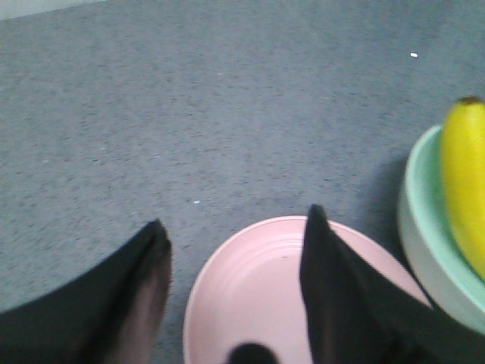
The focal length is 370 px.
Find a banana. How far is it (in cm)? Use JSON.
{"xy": [462, 143], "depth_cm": 28.8}
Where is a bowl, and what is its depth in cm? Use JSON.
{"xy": [442, 269], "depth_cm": 24.1}
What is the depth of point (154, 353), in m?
0.290
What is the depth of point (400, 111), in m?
0.456
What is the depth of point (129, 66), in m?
0.471
